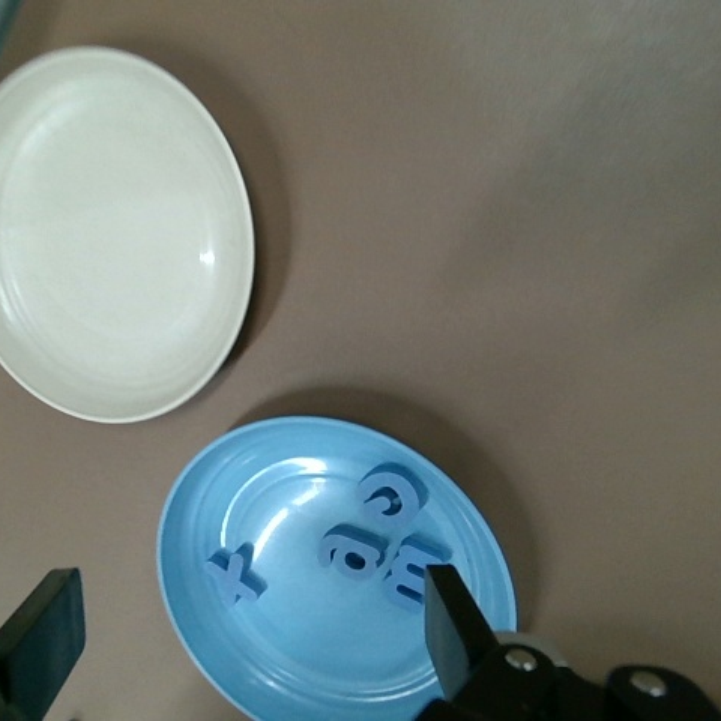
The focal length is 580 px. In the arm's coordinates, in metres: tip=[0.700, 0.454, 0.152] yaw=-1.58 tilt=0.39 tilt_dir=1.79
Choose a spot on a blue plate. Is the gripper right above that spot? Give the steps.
Blue plate: at (302, 524)
Spot straight below the gripper: (369, 433)
Error right in the image ≈ -0.042 m
Error up in the image ≈ -0.064 m
Image right, in the arm's axes = (cos(yaw), sin(yaw)) = (cos(-1.58), sin(-1.58)) = (-0.009, -1.000)
Image up, in the arm's axes = (-sin(yaw), cos(yaw)) = (1.000, -0.009)
Move = error right × image right + error up × image up = -0.042 × (-0.009, -1.000) + (-0.064) × (1.000, -0.009) = (-0.064, 0.043) m
Goal = tip + move = (0.700, 0.454) + (-0.064, 0.043) = (0.636, 0.497) m
Distance to move = √((-0.064)² + 0.043²) = 0.077 m
Lined up (within 0.02 m)? 0.077 ≥ 0.02, so no
